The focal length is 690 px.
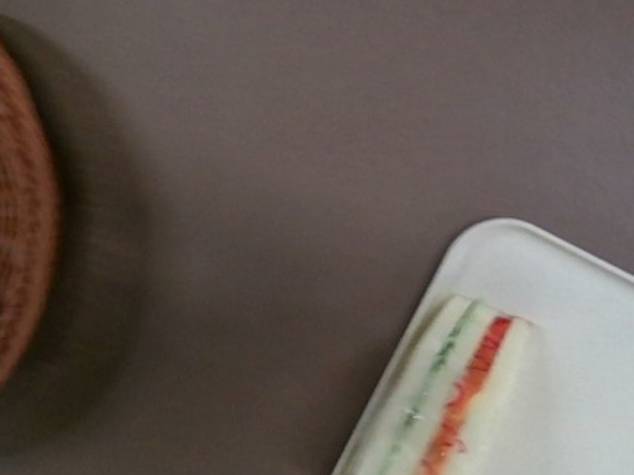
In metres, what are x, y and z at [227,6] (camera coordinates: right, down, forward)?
(-0.051, -0.135, 0.413)

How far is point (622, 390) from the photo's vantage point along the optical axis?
365 mm

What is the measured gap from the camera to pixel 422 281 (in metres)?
0.39

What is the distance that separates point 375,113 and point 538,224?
0.361 feet

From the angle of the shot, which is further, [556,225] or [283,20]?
[283,20]

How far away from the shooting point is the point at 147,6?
42.6cm

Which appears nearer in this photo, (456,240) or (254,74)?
(456,240)

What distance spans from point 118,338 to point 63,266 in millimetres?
58

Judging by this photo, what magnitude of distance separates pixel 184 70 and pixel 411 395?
0.23m

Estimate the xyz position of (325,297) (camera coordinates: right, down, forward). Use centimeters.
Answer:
(0.6, 3.5, 40.9)

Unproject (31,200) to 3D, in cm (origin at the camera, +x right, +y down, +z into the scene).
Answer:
(-15.8, -2.0, 39.6)

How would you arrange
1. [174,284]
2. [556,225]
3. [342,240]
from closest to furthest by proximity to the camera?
[556,225] < [342,240] < [174,284]

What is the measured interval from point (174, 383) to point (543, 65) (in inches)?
11.38

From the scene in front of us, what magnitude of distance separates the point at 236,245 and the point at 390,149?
10.9 cm

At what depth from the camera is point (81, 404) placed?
45.6cm

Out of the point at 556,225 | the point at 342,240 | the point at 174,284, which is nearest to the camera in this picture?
the point at 556,225

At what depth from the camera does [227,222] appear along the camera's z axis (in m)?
0.42

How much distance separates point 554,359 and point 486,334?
40mm

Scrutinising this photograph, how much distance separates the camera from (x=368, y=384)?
405 millimetres

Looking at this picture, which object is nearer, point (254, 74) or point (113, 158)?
point (254, 74)

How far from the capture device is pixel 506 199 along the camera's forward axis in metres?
0.38

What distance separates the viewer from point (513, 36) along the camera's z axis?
372 millimetres

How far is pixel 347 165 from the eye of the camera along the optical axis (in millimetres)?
400
